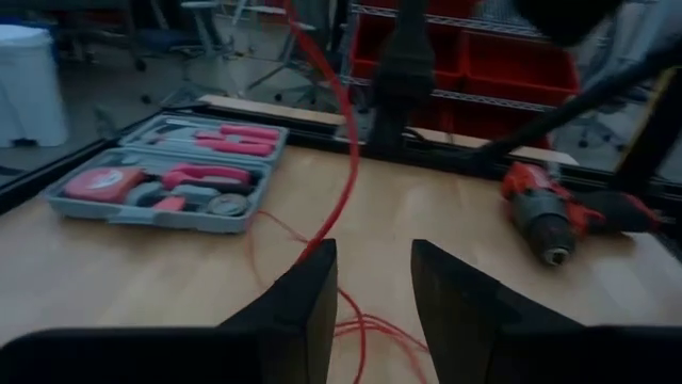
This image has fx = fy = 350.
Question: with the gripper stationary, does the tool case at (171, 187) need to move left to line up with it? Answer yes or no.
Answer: No.

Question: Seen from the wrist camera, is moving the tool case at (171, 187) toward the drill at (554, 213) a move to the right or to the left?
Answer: right

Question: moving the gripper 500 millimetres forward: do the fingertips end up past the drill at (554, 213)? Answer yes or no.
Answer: Yes.

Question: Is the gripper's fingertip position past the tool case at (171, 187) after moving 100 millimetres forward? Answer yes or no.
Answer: No.

